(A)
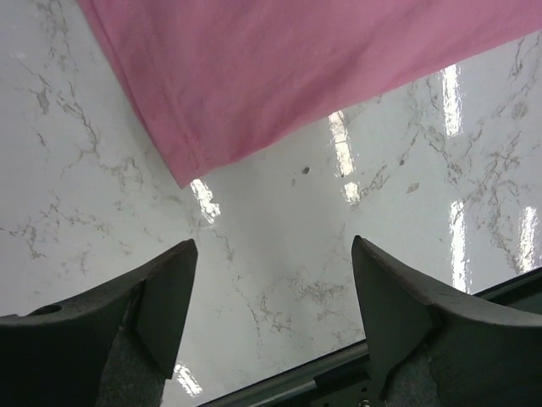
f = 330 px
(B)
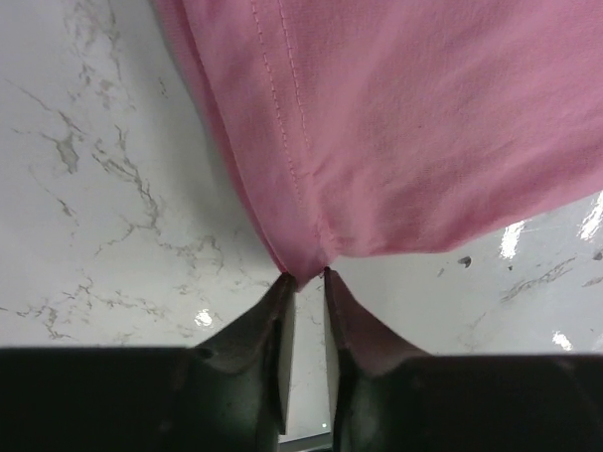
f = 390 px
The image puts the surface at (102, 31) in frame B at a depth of 9cm.
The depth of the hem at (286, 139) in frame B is 12cm.
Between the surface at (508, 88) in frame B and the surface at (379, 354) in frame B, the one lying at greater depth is the surface at (508, 88) in frame B.
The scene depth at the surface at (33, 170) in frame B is 12cm.
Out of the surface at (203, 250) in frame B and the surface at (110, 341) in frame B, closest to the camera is the surface at (203, 250) in frame B.
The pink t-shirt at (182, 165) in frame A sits 20cm from the camera.
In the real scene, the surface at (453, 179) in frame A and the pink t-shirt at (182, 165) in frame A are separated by 20cm, point to point.
